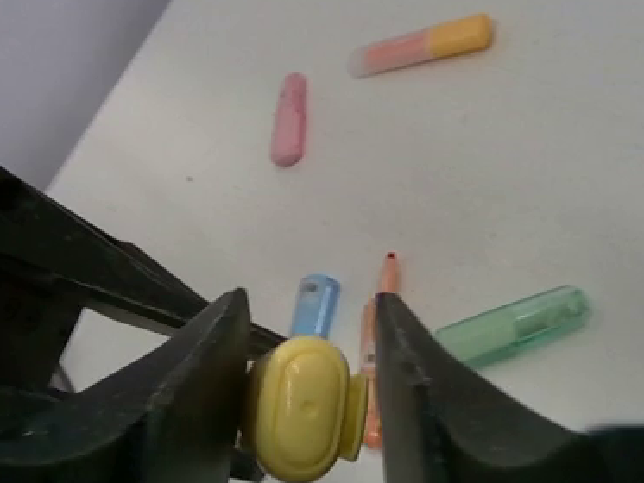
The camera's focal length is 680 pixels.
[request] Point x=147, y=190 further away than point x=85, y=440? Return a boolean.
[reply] True
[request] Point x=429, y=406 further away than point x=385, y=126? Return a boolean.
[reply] False
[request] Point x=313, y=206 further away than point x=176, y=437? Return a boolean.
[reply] True
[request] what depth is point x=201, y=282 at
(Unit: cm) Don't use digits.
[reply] Fifty-four centimetres.
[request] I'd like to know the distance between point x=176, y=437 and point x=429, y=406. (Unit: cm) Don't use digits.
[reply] Three centimetres.
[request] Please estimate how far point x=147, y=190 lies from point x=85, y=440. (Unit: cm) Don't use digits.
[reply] Sixty centimetres.
